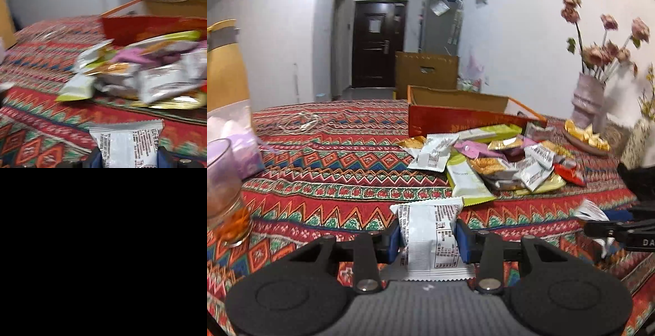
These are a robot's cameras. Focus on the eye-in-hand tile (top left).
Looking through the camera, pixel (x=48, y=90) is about 34.4 cm away.
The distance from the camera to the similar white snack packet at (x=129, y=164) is 12.1 cm.
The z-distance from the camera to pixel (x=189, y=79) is 24.1 cm.
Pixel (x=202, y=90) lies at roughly 22.8 cm from the camera.
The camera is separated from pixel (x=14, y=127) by 27.2 cm.
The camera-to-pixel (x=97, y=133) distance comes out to 14.3 cm.
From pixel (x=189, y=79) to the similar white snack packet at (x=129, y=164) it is 15.8 cm.
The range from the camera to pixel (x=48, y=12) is 348.5 cm.
